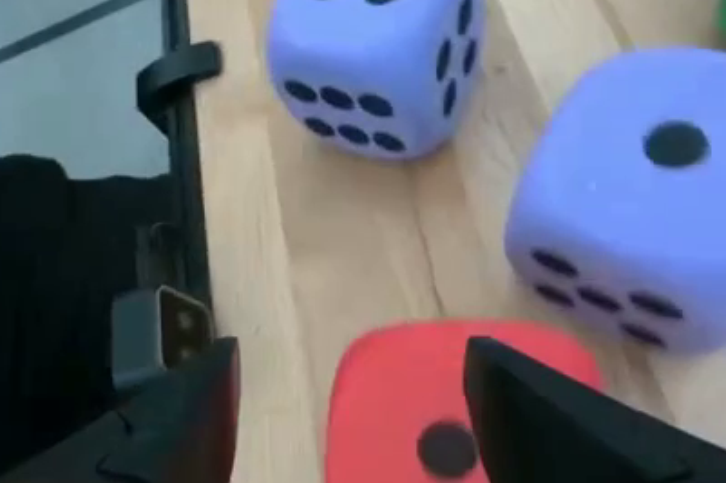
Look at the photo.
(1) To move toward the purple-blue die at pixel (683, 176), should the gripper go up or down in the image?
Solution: up
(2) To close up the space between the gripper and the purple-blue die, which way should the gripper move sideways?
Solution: right
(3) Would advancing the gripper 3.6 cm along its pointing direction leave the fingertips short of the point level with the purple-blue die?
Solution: yep
